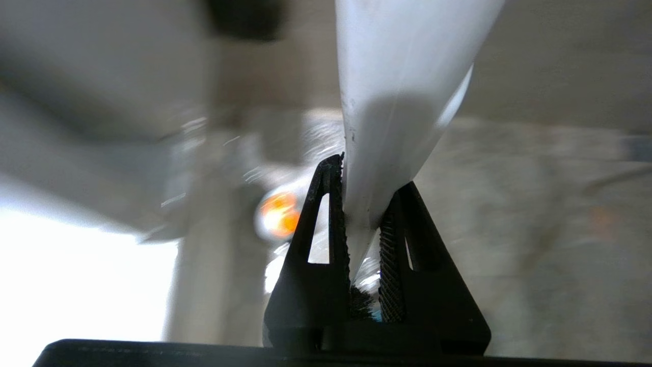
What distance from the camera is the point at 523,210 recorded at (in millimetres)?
637
